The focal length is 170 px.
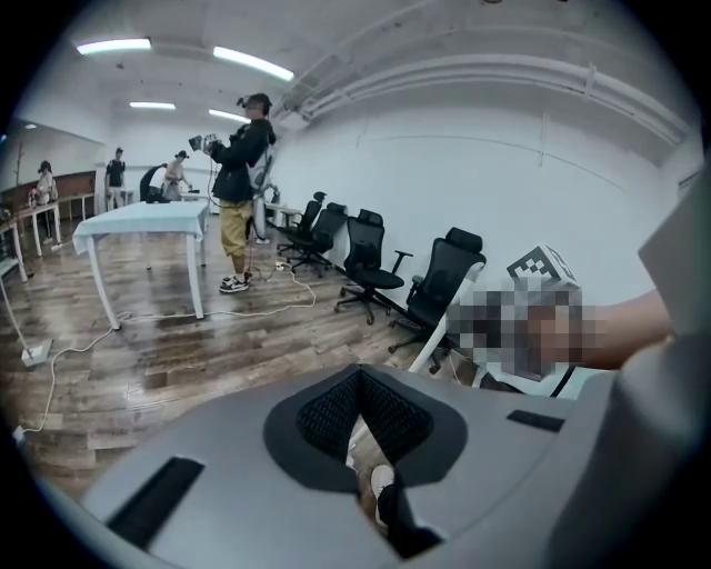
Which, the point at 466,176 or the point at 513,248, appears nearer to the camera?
the point at 513,248

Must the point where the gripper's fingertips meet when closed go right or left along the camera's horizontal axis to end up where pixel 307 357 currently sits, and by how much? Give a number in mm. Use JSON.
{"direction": "left", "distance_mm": 352}

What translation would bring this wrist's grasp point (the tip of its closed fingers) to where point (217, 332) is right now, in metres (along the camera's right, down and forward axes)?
(-0.993, 0.305, 0.839)

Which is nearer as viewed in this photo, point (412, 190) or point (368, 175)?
point (412, 190)

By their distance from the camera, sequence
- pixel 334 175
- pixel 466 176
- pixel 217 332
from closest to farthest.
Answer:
pixel 217 332
pixel 466 176
pixel 334 175

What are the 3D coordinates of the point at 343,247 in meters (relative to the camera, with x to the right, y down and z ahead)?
(-0.227, -0.556, 2.660)

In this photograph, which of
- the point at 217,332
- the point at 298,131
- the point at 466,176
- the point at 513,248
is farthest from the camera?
the point at 298,131

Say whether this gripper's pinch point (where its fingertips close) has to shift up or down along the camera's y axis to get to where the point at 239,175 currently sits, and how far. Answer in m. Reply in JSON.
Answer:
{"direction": "up", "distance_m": 0.871}

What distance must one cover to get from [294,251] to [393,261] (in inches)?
74.65

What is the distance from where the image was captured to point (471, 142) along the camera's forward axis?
125.8 centimetres

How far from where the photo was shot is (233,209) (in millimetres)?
1100

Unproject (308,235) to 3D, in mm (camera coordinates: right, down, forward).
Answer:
(-795, -751, 2582)

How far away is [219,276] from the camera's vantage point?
1.57m

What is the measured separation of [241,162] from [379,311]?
6.379 ft

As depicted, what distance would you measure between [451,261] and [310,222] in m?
2.17

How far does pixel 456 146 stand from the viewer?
1.38 metres

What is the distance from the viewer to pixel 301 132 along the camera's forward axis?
140.68 inches

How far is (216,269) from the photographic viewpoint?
1.66m

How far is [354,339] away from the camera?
1371mm

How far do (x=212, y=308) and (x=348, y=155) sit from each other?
114.59 inches

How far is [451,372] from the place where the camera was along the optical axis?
1.25 metres

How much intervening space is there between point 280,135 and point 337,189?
4262 millimetres

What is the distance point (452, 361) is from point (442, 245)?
110.6cm

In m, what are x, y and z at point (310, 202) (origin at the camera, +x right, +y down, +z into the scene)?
(-0.739, -1.233, 2.430)

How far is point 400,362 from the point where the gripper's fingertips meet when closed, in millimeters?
1329

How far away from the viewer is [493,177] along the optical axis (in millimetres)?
1188
